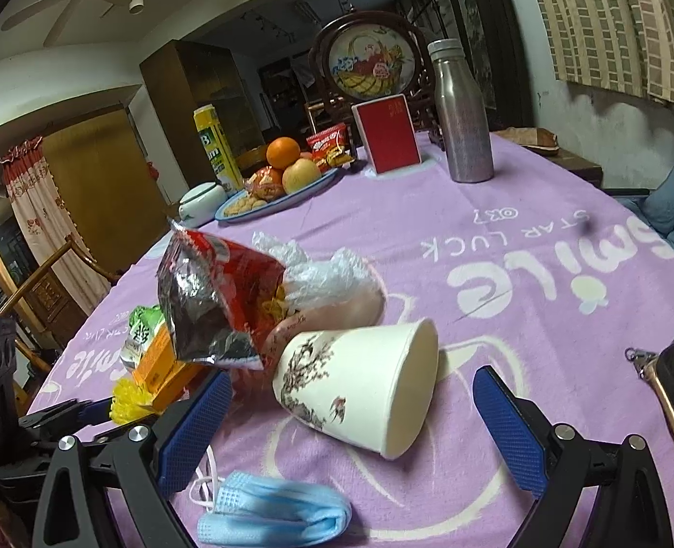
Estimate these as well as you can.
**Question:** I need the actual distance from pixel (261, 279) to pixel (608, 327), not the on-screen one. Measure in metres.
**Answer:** 0.234 m

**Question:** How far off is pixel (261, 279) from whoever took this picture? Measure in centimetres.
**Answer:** 18.2 cm

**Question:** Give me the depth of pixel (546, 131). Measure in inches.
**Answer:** 43.3 in

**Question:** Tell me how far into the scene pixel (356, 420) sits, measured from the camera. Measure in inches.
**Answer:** 4.9 in

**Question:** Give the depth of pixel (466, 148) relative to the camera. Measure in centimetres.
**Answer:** 36.6 cm

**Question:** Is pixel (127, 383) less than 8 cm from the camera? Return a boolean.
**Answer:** false

